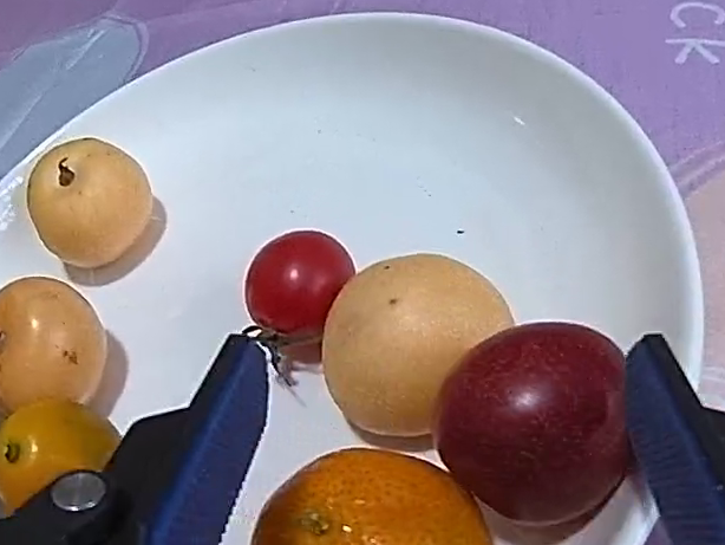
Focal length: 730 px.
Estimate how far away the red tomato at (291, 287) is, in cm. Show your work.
Real span ~ 3.0 cm
Opposite edges: (268, 329), (323, 232)
Apparent span = sqrt((323 - 268)**2 + (329 - 232)**2) = 112 px
Distance from the camera = focal length * real span / apparent span = 730 * 3.0 / 112 = 19.6 cm
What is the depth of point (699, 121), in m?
0.239
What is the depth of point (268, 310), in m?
0.184
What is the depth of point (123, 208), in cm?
22.7
